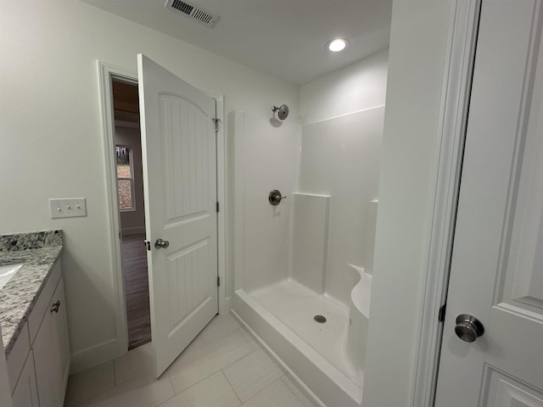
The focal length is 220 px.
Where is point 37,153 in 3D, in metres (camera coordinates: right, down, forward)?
(-1.33, -0.28, 1.25)

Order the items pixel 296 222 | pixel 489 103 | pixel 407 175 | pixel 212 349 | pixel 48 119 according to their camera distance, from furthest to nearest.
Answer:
pixel 296 222 > pixel 212 349 > pixel 48 119 > pixel 407 175 > pixel 489 103

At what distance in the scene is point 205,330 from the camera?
190 cm

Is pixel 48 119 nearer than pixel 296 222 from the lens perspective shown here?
Yes

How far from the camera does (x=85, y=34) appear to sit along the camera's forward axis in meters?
1.30

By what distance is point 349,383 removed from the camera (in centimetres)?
119

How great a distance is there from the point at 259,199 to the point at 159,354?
1402 mm

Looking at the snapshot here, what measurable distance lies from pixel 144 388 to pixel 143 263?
2.19 metres

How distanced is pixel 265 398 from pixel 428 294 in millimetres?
1212

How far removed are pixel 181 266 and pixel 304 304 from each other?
1230 millimetres

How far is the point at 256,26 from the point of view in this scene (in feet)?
4.78

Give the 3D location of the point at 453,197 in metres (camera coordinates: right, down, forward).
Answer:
(0.56, -0.02, 0.67)

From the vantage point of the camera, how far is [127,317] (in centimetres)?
204

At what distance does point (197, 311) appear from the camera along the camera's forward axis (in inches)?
70.7

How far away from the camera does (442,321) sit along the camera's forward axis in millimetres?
728

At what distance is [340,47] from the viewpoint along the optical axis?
1650 millimetres

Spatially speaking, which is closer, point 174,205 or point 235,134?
point 174,205

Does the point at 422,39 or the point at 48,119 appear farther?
the point at 48,119

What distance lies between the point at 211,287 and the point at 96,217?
106cm

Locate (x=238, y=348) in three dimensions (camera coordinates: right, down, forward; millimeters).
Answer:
(-255, 1135, 1708)

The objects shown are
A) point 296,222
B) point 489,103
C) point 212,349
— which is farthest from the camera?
point 296,222

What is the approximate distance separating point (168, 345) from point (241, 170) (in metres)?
1.43

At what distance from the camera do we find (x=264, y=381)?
144 centimetres
